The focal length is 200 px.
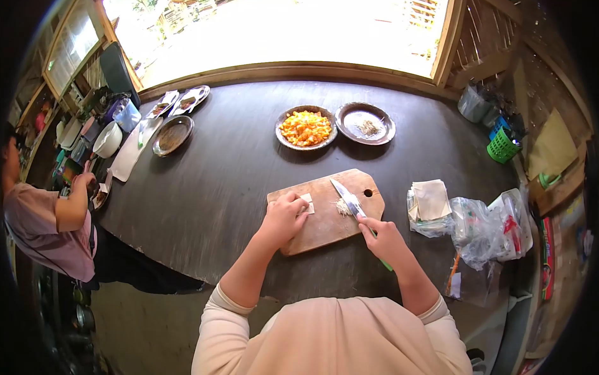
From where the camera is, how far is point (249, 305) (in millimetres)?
337

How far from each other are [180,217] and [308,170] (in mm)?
394

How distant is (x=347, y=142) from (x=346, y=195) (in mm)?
174

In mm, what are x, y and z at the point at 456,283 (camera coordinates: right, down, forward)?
(399, 247, 335)

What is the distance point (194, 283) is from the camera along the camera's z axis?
125.5cm

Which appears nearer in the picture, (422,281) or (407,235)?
(422,281)

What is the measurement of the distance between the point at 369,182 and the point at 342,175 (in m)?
0.072

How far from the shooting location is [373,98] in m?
0.644

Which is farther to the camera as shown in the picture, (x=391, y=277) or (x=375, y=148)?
(x=375, y=148)

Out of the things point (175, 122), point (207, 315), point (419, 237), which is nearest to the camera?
point (207, 315)

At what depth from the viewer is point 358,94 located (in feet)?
2.145

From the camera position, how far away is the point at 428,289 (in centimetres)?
29.1

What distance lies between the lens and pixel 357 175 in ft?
1.584

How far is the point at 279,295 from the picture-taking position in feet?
1.260

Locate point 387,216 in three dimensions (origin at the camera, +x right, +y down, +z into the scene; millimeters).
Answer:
(214, 71, 438)

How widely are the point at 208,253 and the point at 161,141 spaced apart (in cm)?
48.8

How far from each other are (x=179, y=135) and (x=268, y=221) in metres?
0.537

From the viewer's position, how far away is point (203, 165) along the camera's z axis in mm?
558

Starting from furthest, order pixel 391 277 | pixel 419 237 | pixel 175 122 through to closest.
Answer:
pixel 175 122
pixel 419 237
pixel 391 277

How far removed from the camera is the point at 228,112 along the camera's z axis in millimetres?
658

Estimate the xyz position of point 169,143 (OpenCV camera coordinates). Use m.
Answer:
(-0.487, -0.163, 0.604)

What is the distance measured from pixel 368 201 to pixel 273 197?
0.227 m

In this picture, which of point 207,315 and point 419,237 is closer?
point 207,315
